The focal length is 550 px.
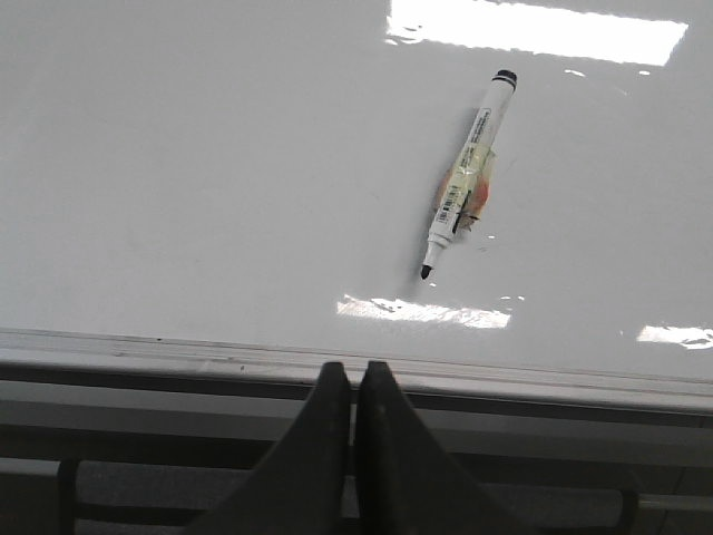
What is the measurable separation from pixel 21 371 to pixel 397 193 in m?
0.232

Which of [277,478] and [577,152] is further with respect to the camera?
[577,152]

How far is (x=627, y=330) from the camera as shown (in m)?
0.339

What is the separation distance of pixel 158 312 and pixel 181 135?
10.6 centimetres

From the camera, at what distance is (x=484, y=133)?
323 millimetres

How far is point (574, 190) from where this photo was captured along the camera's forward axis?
35.2cm

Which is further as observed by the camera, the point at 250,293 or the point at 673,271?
the point at 673,271

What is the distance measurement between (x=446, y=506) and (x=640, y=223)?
0.336 meters

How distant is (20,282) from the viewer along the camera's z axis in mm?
306

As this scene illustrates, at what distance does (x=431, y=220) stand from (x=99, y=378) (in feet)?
0.692

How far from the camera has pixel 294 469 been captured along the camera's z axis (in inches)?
2.91

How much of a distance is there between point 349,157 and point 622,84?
0.628ft

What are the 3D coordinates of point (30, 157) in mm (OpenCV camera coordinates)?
(-188, -50, 320)

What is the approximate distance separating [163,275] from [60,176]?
0.271 feet

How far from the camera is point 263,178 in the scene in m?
0.332

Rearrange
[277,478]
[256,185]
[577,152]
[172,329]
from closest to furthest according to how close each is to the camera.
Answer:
[277,478] < [172,329] < [256,185] < [577,152]

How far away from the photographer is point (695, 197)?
1.182 feet

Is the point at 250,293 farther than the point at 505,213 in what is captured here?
No

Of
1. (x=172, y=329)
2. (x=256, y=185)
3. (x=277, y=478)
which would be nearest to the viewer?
(x=277, y=478)

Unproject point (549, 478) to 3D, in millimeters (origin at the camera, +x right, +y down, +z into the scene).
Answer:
(137, 166, 395)

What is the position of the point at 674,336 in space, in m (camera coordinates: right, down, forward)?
(0.195, 0.056, 0.342)

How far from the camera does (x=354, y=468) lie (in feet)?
0.344

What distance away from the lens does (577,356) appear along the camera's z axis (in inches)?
13.12
